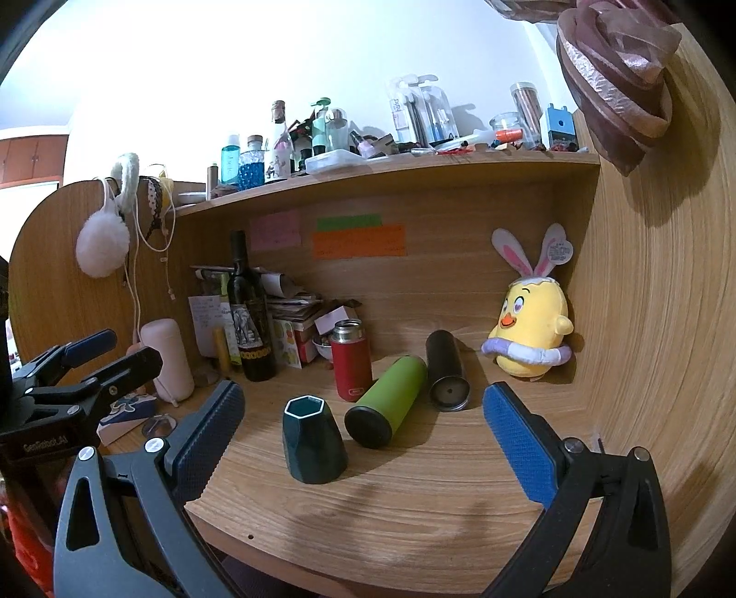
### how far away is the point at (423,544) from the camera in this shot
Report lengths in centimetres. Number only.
18.6

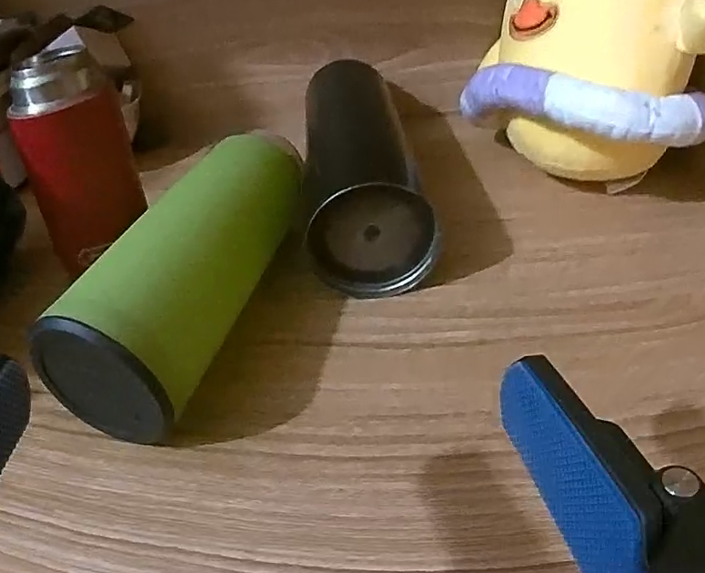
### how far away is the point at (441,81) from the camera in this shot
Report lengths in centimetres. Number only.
43.3

